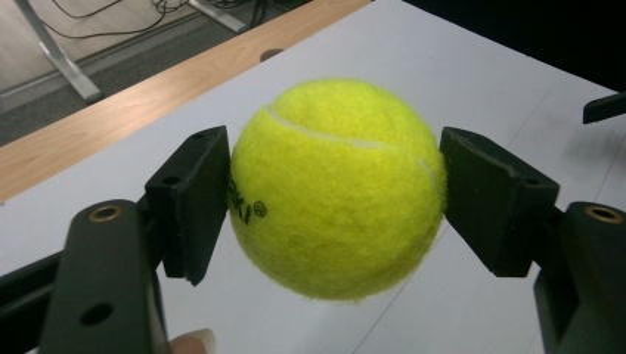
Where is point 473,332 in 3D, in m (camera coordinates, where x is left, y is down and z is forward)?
(-0.119, 0.115, 0.236)

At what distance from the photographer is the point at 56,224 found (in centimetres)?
27.1

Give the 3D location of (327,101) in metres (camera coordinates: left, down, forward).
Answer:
(-0.003, -0.018, 0.074)

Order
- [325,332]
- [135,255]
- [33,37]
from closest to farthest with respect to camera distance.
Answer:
[135,255], [325,332], [33,37]

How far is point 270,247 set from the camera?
0.236ft

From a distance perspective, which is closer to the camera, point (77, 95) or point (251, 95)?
point (251, 95)

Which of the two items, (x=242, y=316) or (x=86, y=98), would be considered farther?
(x=86, y=98)

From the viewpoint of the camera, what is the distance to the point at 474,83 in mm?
422

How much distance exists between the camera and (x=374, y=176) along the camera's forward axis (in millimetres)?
67

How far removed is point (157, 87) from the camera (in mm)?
418

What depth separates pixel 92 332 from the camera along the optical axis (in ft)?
0.152

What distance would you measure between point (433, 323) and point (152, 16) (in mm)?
2068

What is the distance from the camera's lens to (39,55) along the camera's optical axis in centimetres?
149.3

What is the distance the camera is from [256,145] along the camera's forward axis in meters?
0.074

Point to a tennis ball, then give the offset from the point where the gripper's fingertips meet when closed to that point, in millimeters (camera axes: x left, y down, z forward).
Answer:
(335, 189), offset (0, 7, -42)

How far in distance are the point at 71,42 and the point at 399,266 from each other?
204.3 cm

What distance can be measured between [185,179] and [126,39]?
1935mm

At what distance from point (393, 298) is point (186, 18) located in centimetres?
197.1
